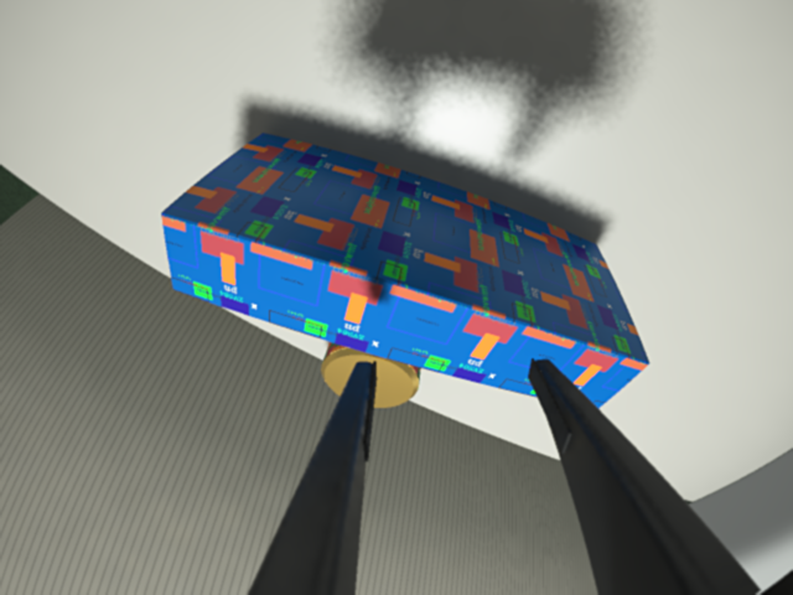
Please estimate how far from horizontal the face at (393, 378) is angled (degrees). 0 degrees
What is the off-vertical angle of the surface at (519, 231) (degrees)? 0 degrees
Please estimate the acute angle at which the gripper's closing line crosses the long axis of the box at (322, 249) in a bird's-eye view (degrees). 17 degrees
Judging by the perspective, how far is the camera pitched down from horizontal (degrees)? 48 degrees
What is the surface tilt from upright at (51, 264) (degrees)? 0 degrees
